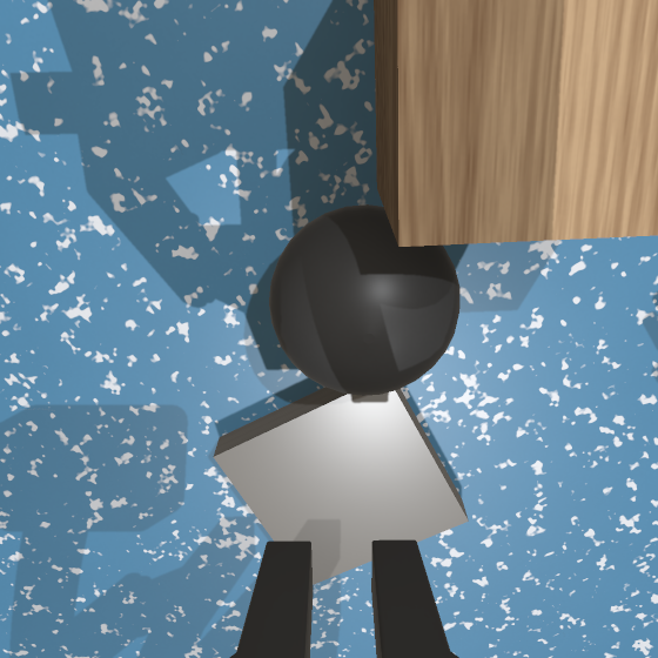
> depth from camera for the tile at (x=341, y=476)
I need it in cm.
Maybe 16.1 cm.
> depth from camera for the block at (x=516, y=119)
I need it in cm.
Maybe 8.7 cm.
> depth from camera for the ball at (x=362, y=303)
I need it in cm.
Maybe 11.1 cm.
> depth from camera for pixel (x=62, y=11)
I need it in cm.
Maybe 12.8 cm.
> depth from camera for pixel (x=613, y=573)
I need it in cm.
Maybe 18.5 cm.
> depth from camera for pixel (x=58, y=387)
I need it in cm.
Maybe 16.2 cm.
